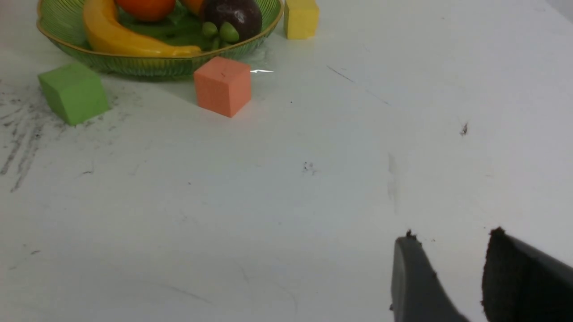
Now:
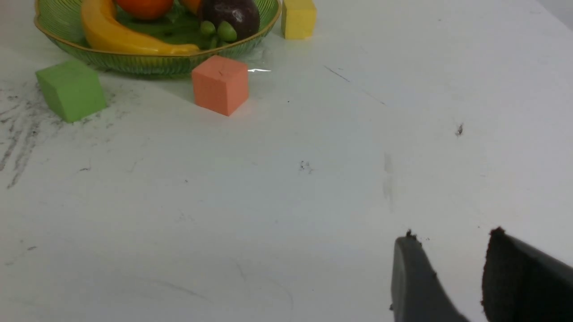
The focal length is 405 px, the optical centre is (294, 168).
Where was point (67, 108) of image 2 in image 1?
[70, 111]
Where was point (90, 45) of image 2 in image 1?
[92, 48]
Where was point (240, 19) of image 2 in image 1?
[242, 20]
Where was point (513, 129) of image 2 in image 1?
[518, 128]
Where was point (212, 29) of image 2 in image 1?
[214, 30]
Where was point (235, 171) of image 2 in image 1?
[238, 172]
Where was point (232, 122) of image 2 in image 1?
[235, 123]
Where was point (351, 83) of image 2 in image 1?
[354, 83]
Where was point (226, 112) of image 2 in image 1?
[229, 114]
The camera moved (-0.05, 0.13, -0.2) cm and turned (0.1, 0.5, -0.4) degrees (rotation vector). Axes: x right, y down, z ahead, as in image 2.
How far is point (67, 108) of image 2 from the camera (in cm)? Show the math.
Match in image 1: (70, 111)
Lens distortion: small
Corrected for the turn = (70, 111) rotated by (-0.1, -0.5, 0.4) degrees = (66, 110)
Parallax in y = 110 - 108 = 2 px, too small to triangulate
Depth by eye: about 32.9 cm
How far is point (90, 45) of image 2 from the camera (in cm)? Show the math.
Match in image 1: (92, 48)
Lens distortion: small
Corrected for the turn = (92, 48) rotated by (-0.1, -0.5, 0.4) degrees = (89, 47)
Parallax in y = 47 - 45 = 2 px, too small to triangulate
Depth by eye: about 39.4 cm
